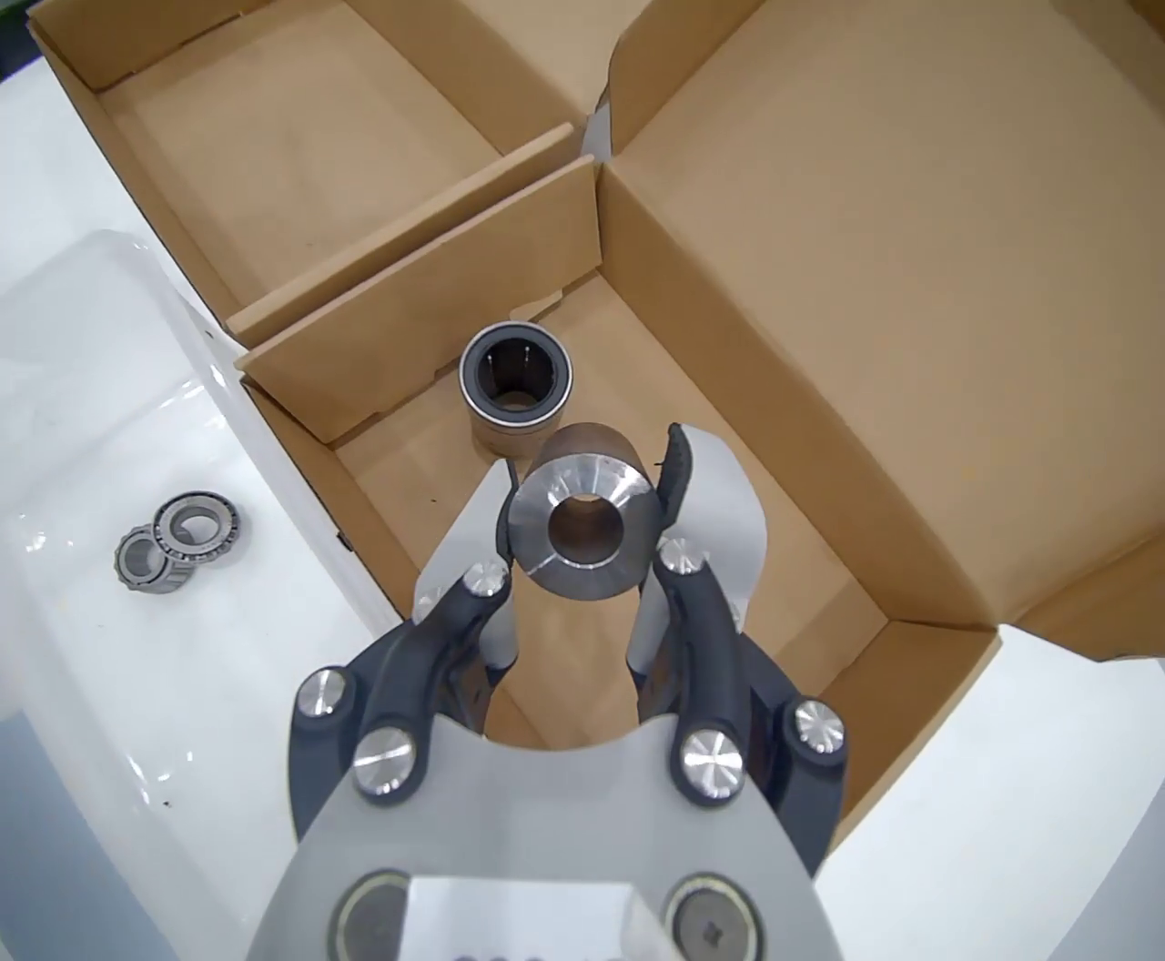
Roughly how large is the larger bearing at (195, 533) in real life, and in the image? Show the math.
Real size ≈ 3.7 cm
Edges: (195, 491), (195, 563)
Size in the image = 563 - 491 = 72 px
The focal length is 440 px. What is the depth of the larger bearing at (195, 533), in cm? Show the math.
Depth = focal length · real size / size in the image = 440 · 3.7 / 72 = 22.6 cm
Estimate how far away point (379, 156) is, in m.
0.287
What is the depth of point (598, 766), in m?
0.058
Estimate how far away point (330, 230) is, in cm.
27.4
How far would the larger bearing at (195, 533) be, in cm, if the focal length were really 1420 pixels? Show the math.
Depth = focal length · real size / size in the image = 1420 · 3.7 / 72 = 73.0 cm
